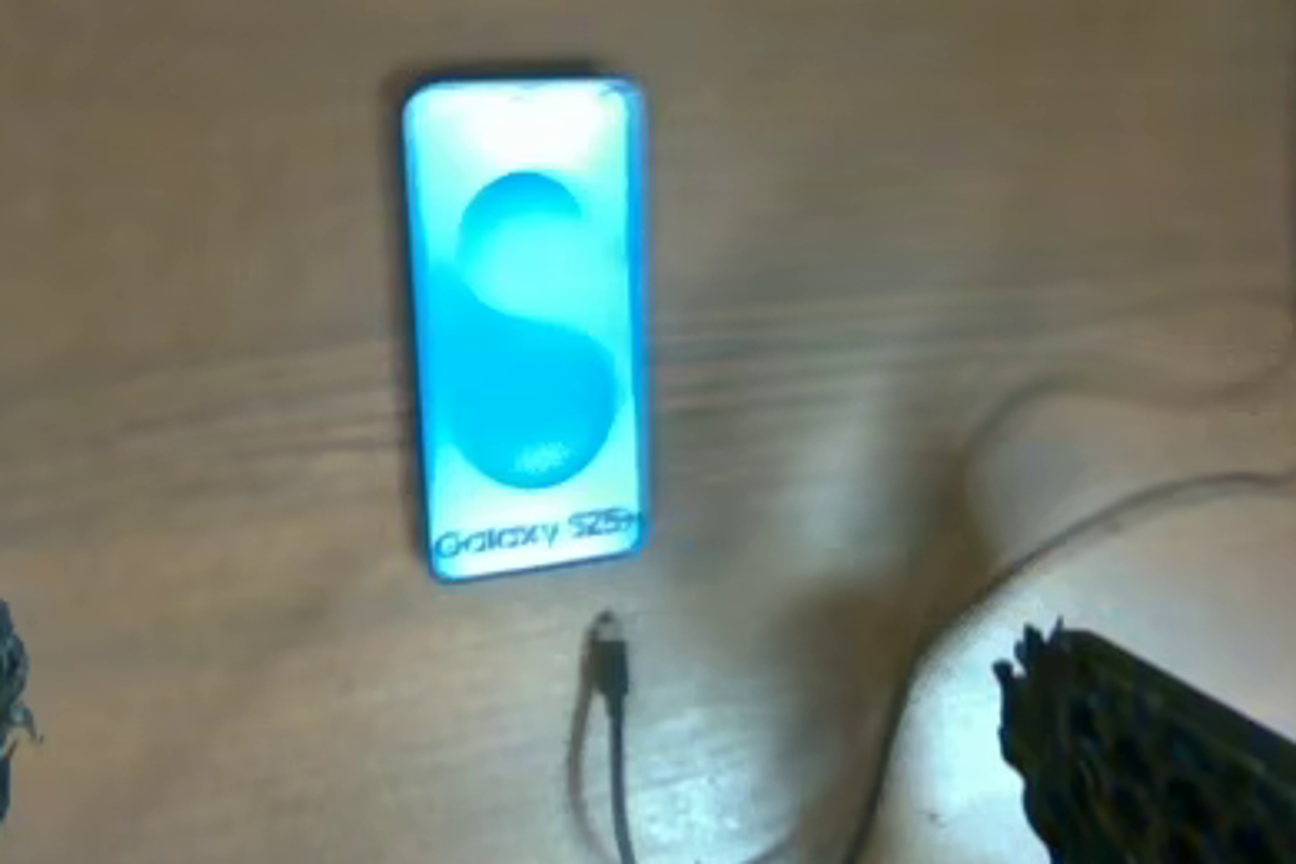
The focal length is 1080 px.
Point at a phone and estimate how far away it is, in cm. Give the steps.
Position in the image: (523, 147)
Edge pixels: (521, 82), (537, 567)
Size in pixels = √((537 - 521)² + (567 - 82)²) = 485 px
True size ≈ 15.6 cm
Distance from the camera = focal length × true size / size in pixels = 1080 × 15.6 / 485 = 34.7 cm
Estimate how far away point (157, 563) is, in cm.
32.6
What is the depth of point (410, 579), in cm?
35.1
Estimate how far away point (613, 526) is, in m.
0.361
